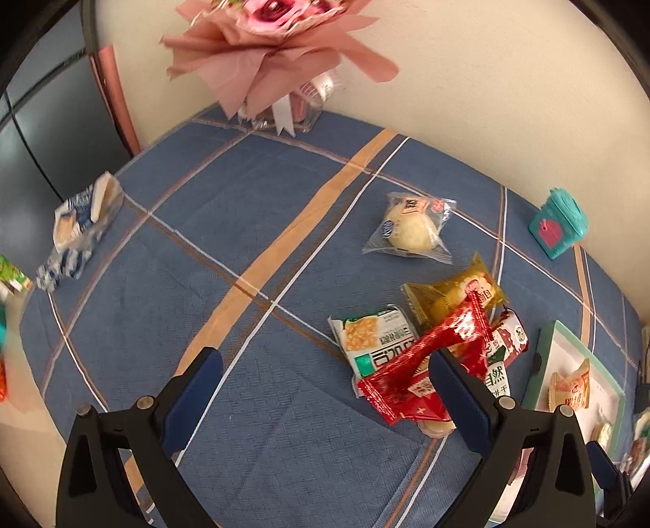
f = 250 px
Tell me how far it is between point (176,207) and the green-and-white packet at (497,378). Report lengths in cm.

39.5 centimetres.

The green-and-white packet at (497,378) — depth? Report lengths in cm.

15.5 centimetres.

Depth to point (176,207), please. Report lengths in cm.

27.6 centimetres.

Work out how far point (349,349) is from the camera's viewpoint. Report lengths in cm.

18.1 centimetres.

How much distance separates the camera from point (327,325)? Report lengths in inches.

8.5 inches.

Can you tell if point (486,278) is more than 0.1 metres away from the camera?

Yes.

